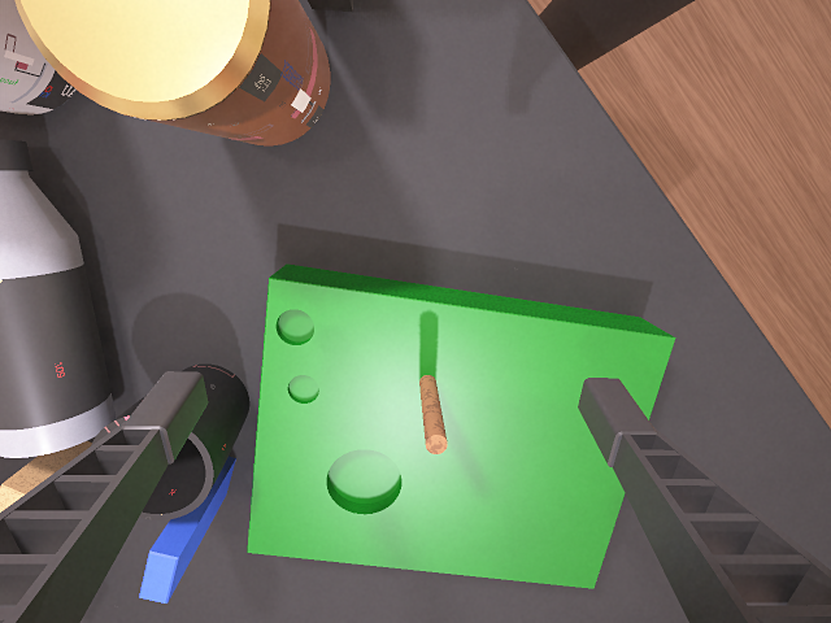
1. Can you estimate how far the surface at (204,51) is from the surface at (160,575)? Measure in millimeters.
221
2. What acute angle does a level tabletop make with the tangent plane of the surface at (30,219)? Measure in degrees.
66
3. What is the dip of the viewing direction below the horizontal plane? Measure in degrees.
74
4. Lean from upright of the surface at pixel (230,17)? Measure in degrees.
90
